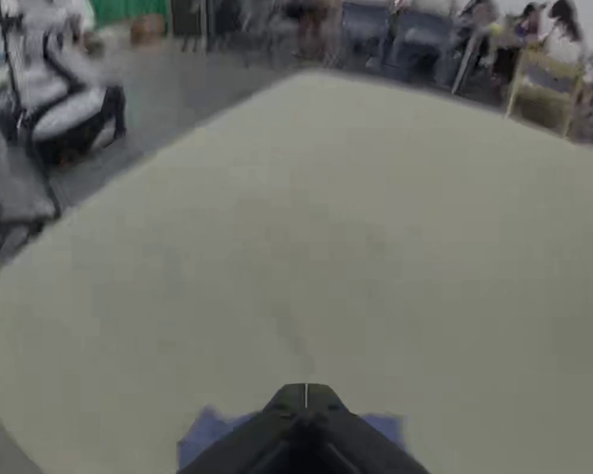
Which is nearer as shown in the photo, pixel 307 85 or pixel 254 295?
pixel 254 295

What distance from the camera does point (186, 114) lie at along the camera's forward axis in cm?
262.9

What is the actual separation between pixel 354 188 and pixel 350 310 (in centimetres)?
32.1

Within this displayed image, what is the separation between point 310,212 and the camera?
2.056ft

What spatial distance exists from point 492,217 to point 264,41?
351.2 cm

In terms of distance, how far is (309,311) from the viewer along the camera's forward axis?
448mm

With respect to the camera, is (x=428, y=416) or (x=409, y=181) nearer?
(x=428, y=416)

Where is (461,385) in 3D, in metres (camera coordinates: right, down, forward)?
(0.198, 0.179, 0.349)

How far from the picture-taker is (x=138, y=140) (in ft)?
7.361

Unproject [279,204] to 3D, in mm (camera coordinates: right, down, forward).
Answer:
(-33, -63, 649)

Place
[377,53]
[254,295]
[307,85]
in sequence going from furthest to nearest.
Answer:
[377,53], [307,85], [254,295]

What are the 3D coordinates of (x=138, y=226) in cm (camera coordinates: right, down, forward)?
(-30.2, -2.0, 60.0)

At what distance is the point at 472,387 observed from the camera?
1.136 feet

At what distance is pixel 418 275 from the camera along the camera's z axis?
496 mm

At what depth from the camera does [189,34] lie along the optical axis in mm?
4246

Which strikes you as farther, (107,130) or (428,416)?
(107,130)

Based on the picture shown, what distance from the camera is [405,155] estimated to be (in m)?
0.823

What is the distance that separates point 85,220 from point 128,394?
0.427 m

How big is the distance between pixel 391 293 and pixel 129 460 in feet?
1.319

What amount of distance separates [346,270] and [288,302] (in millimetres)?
106

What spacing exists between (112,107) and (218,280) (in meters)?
1.925

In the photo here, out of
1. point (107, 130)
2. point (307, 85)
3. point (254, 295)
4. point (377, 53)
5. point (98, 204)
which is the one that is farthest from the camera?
point (377, 53)

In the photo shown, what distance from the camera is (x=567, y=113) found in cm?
200.6
